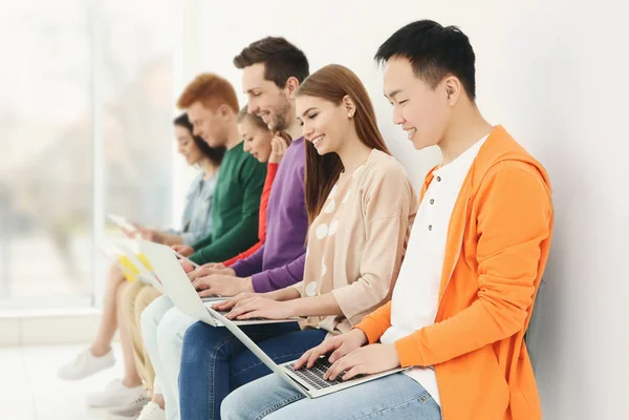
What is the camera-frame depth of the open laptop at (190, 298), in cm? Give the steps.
Edge pixels: (140, 241), (286, 321)
Physical size parallel to the image plane ≈ 35.3 cm
Size in the image = √((286 - 140)² + (321 - 241)²) = 166 px
Focal length ≈ 1430 px
Depth = focal length × physical size / size in the image = 1430 × 35.3 / 166 = 304.1 cm
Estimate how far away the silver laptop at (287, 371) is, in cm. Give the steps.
Edge pixels: (207, 307), (406, 369)
Physical size parallel to the image plane ≈ 37.7 cm
Size in the image = √((406 - 207)² + (369 - 307)²) = 208 px
Depth = focal length × physical size / size in the image = 1430 × 37.7 / 208 = 259.2 cm
